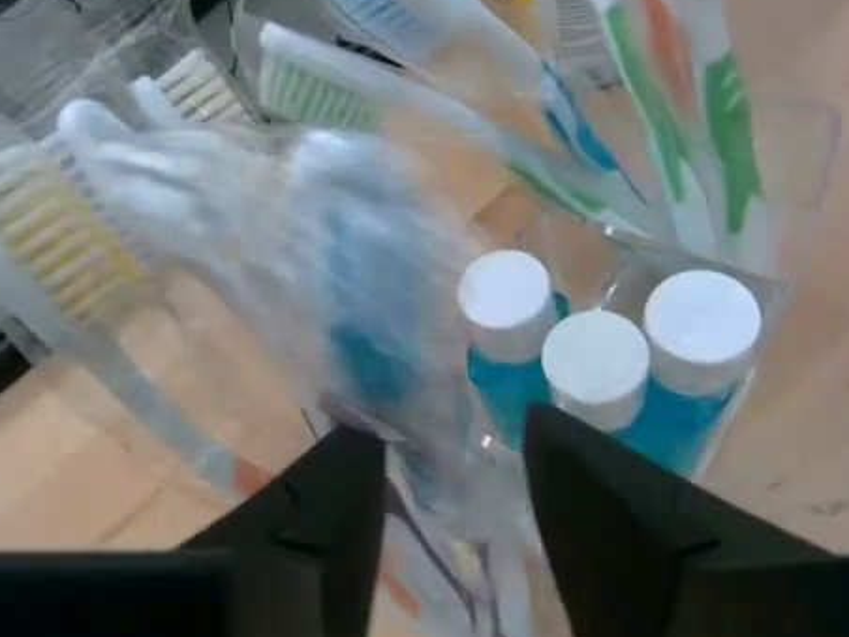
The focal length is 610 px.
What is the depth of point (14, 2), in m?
2.19
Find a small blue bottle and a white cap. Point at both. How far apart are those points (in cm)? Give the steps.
Small blue bottle: pixel (509, 301), depth ~ 13.9 cm
White cap: pixel (598, 350), depth ~ 12.9 cm
Gap across the image ~ 2.0 cm
Depth gap = 13.9 - 12.9 = 1.0 cm
Distance = sqrt(gap across the image**2 + depth gap**2) = sqrt(2.0**2 + 1.0**2) = 2.2 cm
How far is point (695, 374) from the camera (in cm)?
12.4
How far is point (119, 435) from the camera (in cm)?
28.0
